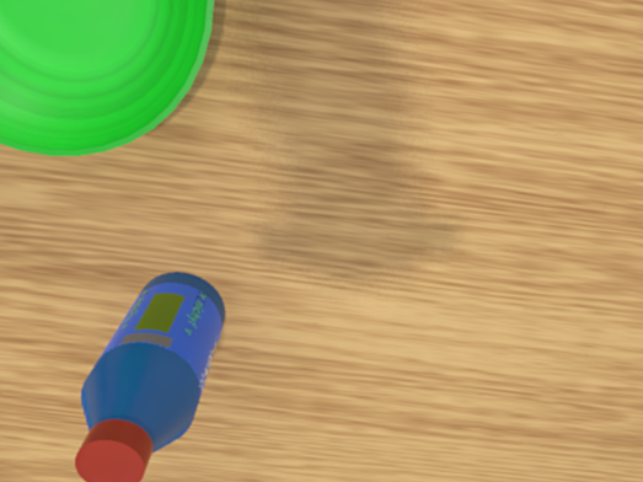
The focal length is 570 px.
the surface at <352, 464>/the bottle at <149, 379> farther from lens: surface at <352, 464>
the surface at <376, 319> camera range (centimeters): 37.4
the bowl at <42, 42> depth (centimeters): 30.5
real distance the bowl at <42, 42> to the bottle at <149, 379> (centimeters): 18.4
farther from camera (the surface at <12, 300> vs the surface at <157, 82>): surface at <12, 300>
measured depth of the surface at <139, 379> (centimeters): 27.0
